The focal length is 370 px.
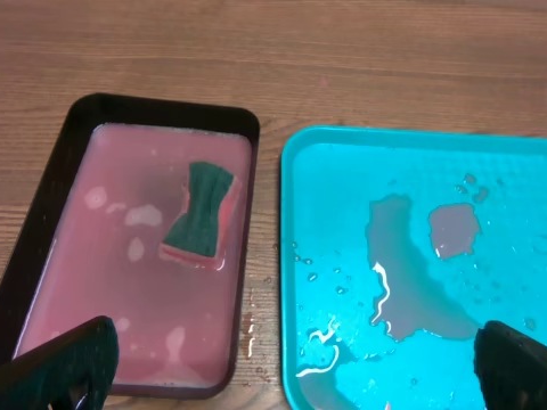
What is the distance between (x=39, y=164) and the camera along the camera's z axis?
15.16 inches

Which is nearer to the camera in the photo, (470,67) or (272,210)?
(272,210)

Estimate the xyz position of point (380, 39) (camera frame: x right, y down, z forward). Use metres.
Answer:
(0.149, -0.231, 0.505)

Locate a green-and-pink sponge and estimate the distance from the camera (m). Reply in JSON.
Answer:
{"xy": [202, 213], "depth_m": 0.341}

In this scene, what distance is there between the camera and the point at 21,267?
315mm

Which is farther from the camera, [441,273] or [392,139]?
[392,139]

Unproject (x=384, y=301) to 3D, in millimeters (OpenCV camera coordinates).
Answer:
(104, 90, 340)

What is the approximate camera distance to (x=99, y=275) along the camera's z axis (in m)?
0.34

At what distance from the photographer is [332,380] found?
0.31 metres

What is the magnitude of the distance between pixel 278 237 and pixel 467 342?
0.658ft

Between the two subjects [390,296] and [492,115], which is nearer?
[390,296]

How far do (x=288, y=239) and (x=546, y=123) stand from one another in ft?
1.25

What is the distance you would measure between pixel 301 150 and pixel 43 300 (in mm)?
279

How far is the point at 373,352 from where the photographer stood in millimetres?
319

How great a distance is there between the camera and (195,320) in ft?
1.06

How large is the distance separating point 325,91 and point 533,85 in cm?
29.8

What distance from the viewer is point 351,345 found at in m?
0.32

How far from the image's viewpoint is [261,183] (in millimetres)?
390
